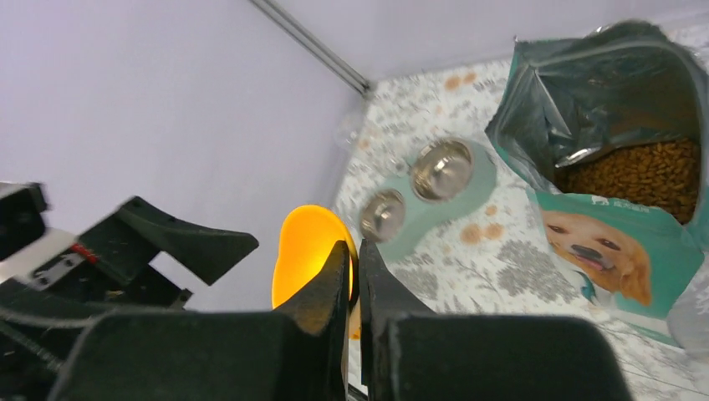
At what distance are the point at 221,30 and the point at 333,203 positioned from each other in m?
0.46

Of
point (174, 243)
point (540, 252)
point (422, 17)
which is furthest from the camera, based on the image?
point (422, 17)

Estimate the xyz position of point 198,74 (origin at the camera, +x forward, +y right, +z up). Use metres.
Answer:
(0.739, -0.328, 0.267)

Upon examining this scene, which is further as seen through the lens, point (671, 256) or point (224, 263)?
point (224, 263)

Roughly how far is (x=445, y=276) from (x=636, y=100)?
431 millimetres

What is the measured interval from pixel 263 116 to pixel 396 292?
0.83 meters

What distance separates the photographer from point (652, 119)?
0.981 ft

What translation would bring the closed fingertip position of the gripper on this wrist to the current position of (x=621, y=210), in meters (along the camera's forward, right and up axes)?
(0.066, 0.160, 0.014)

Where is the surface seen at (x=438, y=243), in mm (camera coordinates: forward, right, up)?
(679, 151, -73)

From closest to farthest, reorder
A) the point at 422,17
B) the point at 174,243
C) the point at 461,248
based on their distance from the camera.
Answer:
the point at 174,243
the point at 461,248
the point at 422,17

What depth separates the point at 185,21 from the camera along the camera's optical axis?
709 mm

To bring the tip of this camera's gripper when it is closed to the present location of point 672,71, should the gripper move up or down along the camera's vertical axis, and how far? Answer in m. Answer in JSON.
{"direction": "up", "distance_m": 0.101}

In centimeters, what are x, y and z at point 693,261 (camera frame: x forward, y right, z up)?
(20.2, 19.0, -3.2)

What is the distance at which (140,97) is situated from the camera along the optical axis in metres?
0.67

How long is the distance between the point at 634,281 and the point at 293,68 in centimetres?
82.8

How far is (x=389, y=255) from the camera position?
72.9 cm

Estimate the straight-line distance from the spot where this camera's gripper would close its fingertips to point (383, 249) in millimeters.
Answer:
592

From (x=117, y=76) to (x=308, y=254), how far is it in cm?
67.3

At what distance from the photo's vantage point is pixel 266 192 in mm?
881

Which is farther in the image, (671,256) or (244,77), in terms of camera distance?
(244,77)

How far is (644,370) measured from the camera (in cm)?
43.0

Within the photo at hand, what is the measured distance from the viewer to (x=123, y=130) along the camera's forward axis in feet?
2.17

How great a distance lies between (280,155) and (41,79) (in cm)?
45.9

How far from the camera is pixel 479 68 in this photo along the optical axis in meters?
0.76

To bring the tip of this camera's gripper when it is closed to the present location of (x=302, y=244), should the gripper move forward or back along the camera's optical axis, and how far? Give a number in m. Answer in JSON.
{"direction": "forward", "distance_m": 0.022}

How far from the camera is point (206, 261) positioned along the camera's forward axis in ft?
0.97
